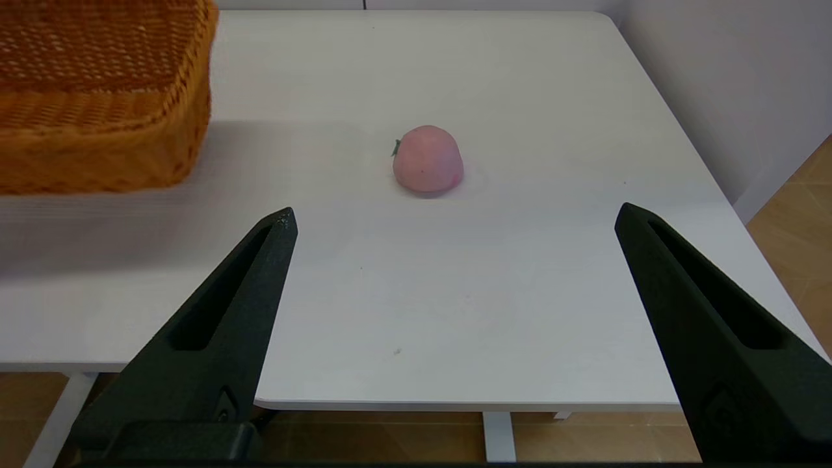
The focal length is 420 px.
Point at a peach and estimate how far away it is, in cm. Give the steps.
Position in the image: (427, 158)
Opposite edges: (415, 128), (437, 195)
Size in pixels = √((437 - 415)² + (195 - 128)²) = 71 px
Real size ≈ 6.8 cm
Distance = focal length · real size / size in pixels = 420 · 6.8 / 71 = 40.2 cm
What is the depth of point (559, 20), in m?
0.66
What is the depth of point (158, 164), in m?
0.31
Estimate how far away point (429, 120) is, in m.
0.49
